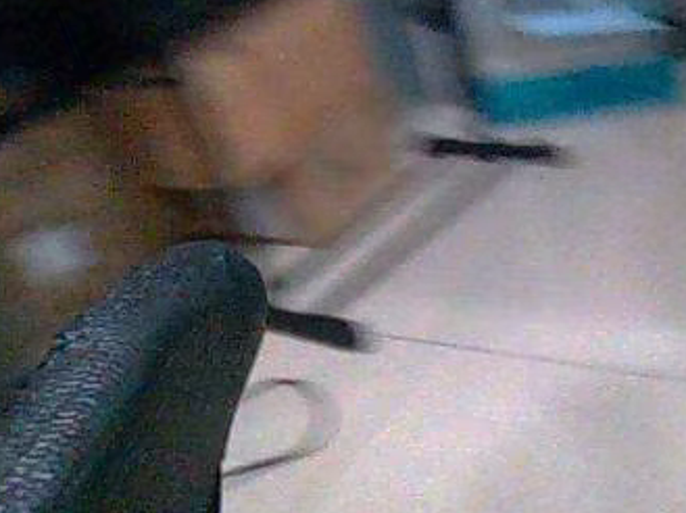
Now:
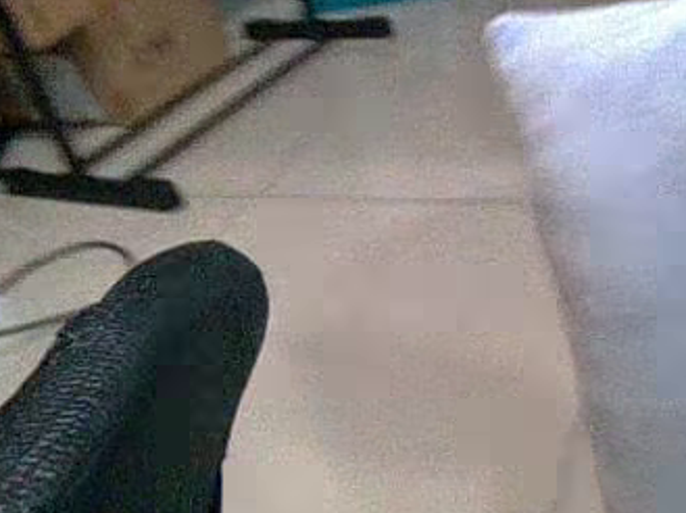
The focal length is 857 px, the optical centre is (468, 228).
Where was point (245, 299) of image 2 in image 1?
on the gripper
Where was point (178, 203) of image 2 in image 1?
[358, 341]
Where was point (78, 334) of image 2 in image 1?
on the gripper
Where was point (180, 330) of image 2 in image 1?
on the gripper
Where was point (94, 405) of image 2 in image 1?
on the gripper
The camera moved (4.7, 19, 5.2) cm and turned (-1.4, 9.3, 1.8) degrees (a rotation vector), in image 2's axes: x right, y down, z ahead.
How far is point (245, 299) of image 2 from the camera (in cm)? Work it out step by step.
In image 1: it moves with the camera, so can't triangulate
Estimated depth: about 9.3 cm
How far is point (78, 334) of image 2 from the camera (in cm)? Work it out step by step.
In image 1: it moves with the camera, so can't triangulate
Estimated depth: about 7.3 cm
